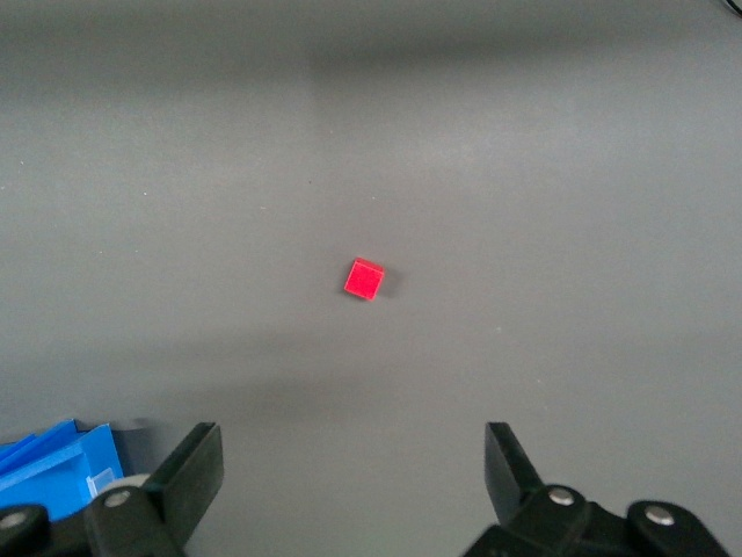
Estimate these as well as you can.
Q: Looking at the picture, what's the actual width of the red cube at (363, 281)? Give it in cm.
A: 4.0 cm
Q: So how far away from us is the red cube at (363, 281) in this picture? Give it in cm.
A: 51.2 cm
